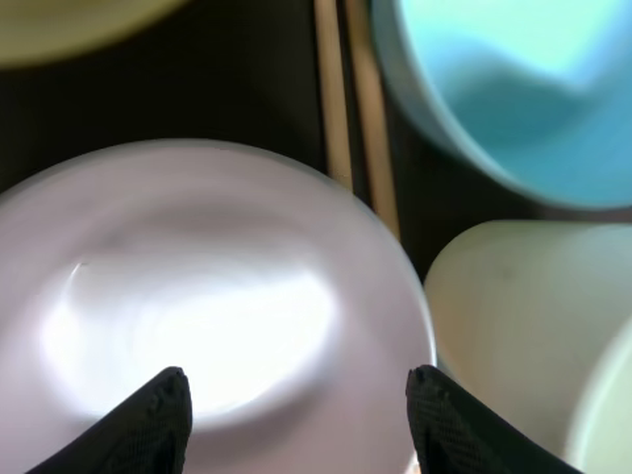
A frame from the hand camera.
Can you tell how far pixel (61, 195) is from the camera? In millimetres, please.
120 mm
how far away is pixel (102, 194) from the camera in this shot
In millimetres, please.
122 mm
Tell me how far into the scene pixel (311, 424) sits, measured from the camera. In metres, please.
0.146 m
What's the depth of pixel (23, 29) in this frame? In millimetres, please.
114 mm
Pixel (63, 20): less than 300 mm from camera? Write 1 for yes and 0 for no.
1
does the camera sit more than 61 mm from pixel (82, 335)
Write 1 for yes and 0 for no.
1
